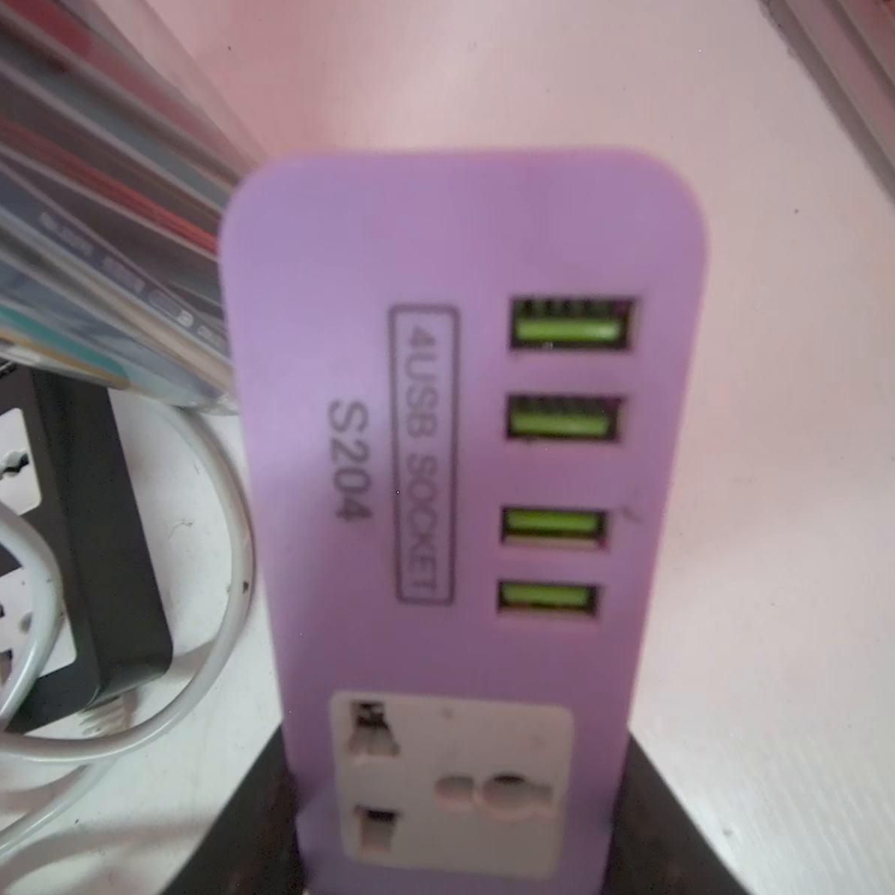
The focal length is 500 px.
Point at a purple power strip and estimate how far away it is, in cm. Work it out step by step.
Location: (460, 700)
Opposite edges: (255, 523), (661, 523)
Size in the image = 661 − 255 = 406 px
Real size ≈ 4.8 cm
Distance = focal length × real size ÷ size in the image = 500 × 4.8 ÷ 406 = 5.9 cm
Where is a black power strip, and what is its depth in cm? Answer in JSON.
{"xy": [22, 430], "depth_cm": 17.3}
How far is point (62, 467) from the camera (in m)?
0.173
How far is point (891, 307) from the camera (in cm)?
14.9
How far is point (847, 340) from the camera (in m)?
0.150
